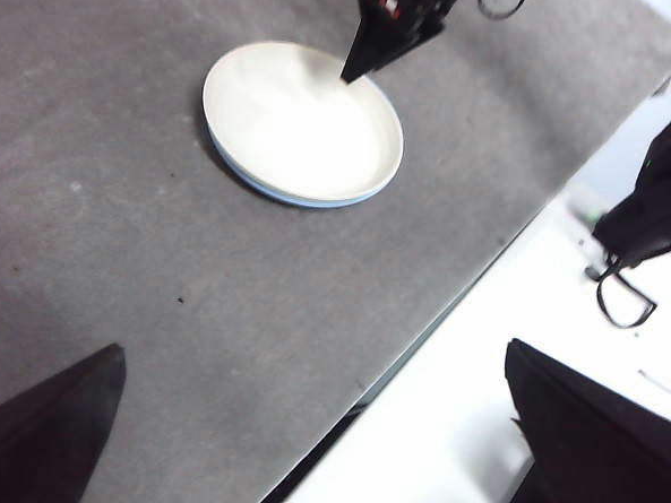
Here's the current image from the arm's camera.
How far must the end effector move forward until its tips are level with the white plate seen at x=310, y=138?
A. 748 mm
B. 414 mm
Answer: B
